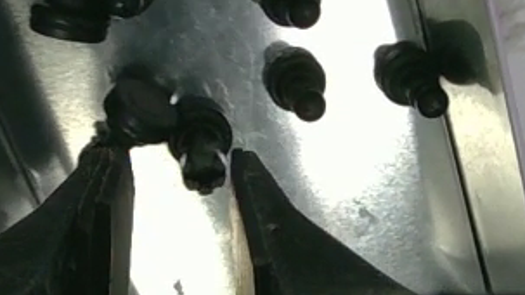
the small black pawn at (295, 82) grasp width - 16 mm
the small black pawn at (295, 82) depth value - 195 mm
